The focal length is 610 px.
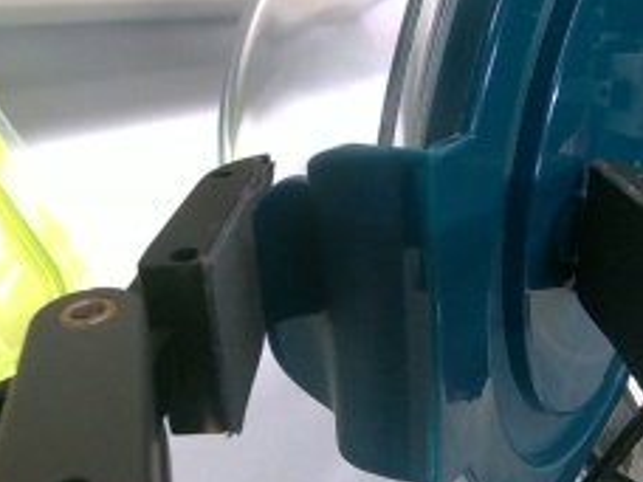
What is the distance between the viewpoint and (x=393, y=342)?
8.5 centimetres

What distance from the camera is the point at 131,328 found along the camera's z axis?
72mm

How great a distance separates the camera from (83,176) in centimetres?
23.3

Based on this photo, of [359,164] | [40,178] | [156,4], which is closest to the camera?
[359,164]

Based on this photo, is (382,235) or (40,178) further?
(40,178)

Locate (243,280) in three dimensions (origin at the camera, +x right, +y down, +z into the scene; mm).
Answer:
(-11, 6, 90)

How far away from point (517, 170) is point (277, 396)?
0.597 feet

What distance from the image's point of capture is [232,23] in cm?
30.6

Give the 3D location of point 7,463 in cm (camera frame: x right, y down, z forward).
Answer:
(-2.7, 1.9, 5.5)

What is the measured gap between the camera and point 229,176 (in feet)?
0.324

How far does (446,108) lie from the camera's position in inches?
3.30

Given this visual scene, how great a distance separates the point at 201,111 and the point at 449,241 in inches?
8.56

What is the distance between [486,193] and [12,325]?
12.6 centimetres

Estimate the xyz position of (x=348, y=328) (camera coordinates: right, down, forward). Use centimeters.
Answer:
(0.4, 1.2, 8.8)

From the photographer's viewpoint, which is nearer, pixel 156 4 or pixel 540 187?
pixel 540 187

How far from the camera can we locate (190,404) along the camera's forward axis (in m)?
0.081

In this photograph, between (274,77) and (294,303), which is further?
(274,77)

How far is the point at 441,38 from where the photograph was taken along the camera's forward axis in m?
0.084

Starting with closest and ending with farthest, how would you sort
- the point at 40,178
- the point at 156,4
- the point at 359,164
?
the point at 359,164, the point at 40,178, the point at 156,4

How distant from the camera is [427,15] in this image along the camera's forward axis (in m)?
0.085

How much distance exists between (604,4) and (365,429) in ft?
0.273

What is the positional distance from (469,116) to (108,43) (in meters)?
0.217

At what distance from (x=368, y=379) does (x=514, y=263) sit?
3.0cm
